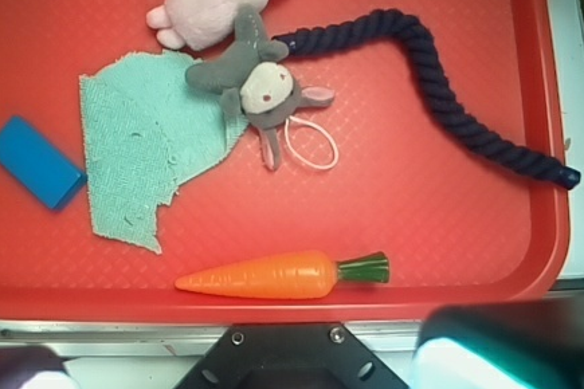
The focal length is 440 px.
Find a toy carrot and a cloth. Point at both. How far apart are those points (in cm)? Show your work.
Toy carrot: at (274, 274), depth ≈ 25.7 cm
Cloth: at (141, 144), depth ≈ 27.6 cm
Offset across the image ≈ 11.3 cm
Depth offset = 27.6 - 25.7 = 1.9 cm
Distance = √(offset across the image² + depth offset²) = √(11.3² + 1.9²) = 11.5 cm
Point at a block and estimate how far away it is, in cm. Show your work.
Pixel: (36, 161)
Edges: (19, 182), (53, 145)
Size in pixels = √((53 - 19)² + (182 - 145)²) = 50 px
Real size ≈ 3.0 cm
Depth = focal length · real size / size in pixels = 440 · 3.0 / 50 = 26.4 cm
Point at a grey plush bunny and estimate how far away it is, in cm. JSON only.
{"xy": [254, 82], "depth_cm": 25.3}
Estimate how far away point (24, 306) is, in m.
0.260
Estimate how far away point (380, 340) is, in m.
0.274
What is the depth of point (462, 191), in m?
0.283
